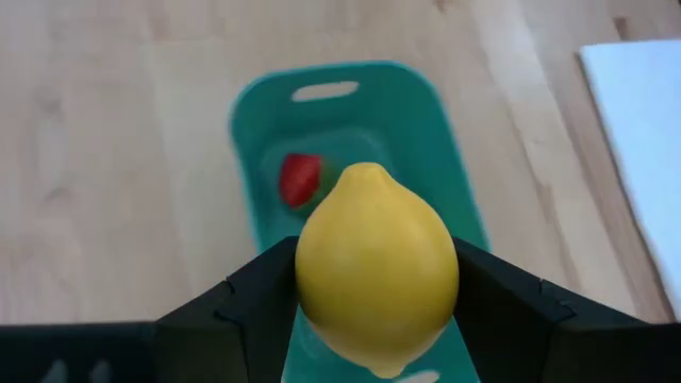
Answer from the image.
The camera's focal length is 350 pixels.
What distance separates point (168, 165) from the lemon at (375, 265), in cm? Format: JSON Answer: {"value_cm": 15.7}
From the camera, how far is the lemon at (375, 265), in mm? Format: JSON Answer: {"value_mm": 83}
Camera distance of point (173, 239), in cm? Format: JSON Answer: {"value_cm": 18.6}
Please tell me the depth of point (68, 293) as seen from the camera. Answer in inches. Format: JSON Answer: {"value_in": 6.7}
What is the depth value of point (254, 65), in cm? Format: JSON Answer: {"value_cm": 21.8}
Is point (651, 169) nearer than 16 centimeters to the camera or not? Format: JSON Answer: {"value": false}
